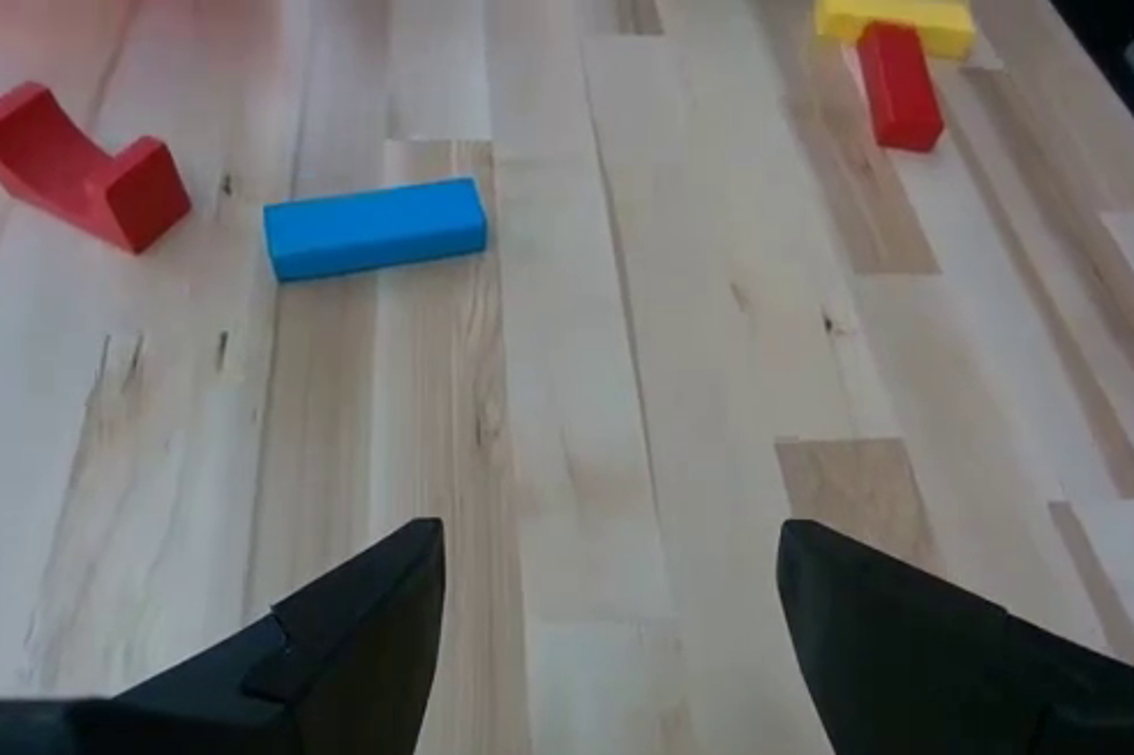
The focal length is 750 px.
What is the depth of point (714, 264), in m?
0.288
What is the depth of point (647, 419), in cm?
25.0
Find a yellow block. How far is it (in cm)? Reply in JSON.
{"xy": [948, 42], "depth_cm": 36.9}
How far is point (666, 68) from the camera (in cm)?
34.9
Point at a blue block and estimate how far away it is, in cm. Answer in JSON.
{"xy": [338, 234], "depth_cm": 25.8}
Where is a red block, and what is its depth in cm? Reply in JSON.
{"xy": [116, 195], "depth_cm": 24.4}
